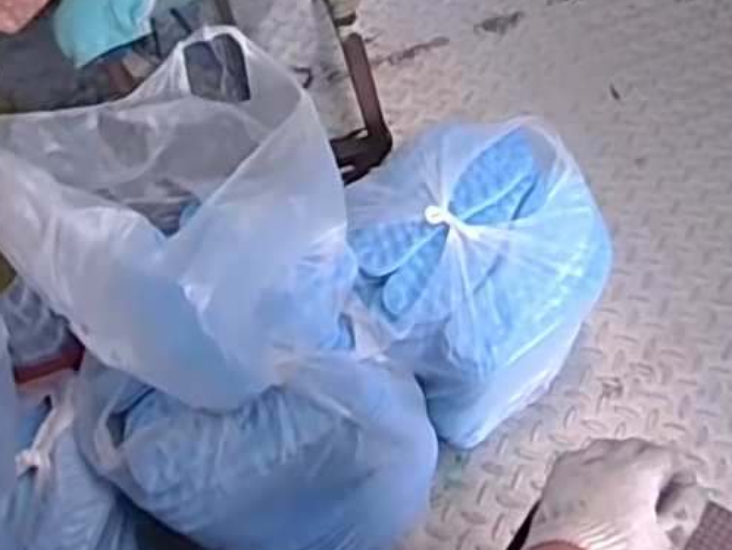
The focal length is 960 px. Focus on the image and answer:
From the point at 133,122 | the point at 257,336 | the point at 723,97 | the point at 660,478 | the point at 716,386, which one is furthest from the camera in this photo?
the point at 723,97

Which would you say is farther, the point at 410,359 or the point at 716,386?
the point at 716,386

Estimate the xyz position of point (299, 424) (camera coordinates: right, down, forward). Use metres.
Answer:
(-0.067, 0.151, 0.991)

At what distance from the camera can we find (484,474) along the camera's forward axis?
3.931 feet

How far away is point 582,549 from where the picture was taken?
61.6cm

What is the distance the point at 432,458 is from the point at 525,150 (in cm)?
38.2

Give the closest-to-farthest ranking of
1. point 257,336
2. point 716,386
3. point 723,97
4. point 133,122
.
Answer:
point 257,336 < point 133,122 < point 716,386 < point 723,97

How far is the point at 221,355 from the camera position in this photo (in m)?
0.90

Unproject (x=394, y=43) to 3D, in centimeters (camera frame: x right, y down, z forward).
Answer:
(4.6, -36.9, 151.5)

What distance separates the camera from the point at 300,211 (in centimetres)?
93.0

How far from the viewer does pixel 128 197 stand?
1.09 metres

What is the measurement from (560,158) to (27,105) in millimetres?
854

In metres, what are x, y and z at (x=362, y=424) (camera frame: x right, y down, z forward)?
(-0.003, 0.153, 0.998)

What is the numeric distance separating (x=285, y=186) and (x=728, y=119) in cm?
79.4

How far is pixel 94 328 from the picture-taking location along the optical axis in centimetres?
90.4

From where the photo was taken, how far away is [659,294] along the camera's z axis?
1285 mm

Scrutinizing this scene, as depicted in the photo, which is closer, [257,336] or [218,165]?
[257,336]

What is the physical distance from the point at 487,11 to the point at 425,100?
21.9 centimetres

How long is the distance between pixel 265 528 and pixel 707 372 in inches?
23.77

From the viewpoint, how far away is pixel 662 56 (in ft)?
4.85

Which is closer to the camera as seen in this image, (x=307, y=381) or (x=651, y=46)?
(x=307, y=381)

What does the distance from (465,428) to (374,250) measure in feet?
0.91

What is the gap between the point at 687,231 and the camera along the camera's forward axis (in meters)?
1.32
